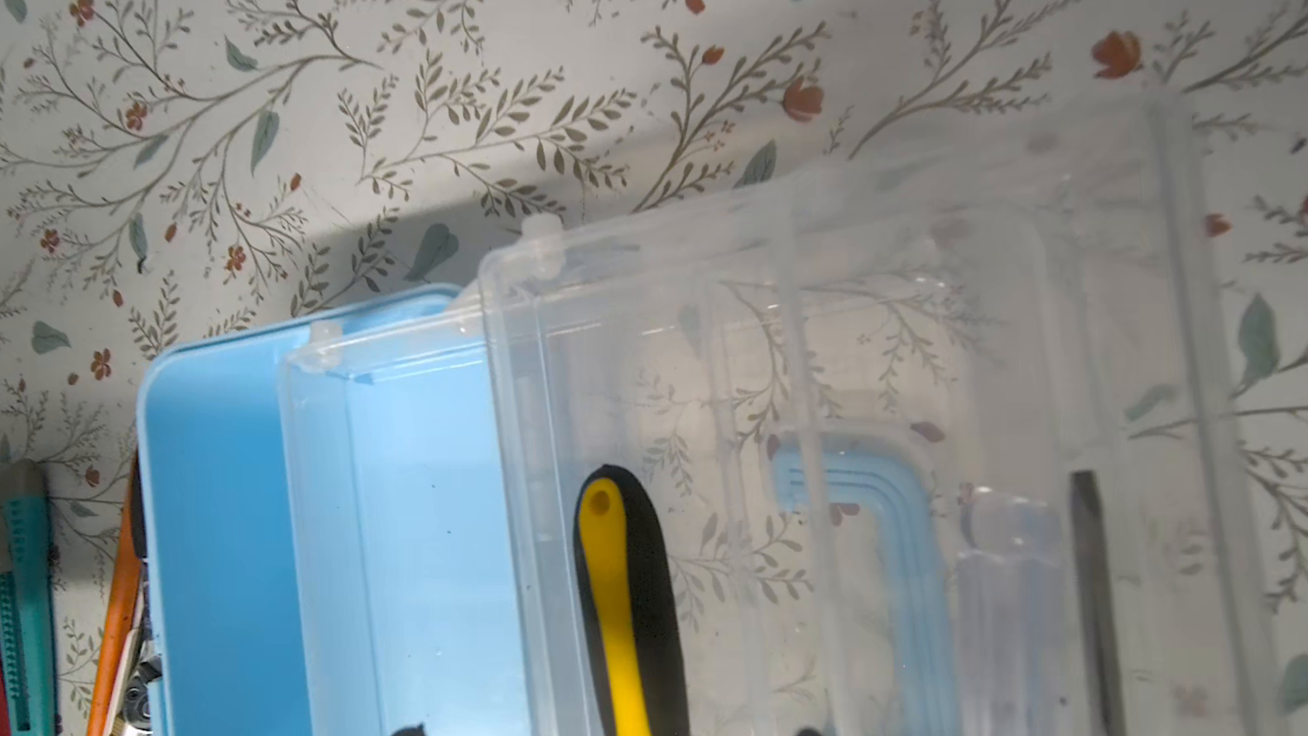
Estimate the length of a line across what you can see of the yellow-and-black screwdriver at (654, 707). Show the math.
True size: about 1.8 cm
Opposite edges: (600, 716), (686, 703)
Size in the image = sqrt((686 - 600)^2 + (716 - 703)^2) = 87 px
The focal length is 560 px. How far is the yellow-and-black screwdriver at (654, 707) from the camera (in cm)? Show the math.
Distance from the camera = focal length * true size / size in the image = 560 * 1.8 / 87 = 11.6 cm
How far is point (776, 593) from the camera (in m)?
0.226
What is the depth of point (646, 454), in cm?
23.9
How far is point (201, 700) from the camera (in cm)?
22.2
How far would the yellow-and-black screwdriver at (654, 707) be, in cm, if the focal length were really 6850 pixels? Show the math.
Distance from the camera = focal length * true size / size in the image = 6850 * 1.8 / 87 = 141.7 cm
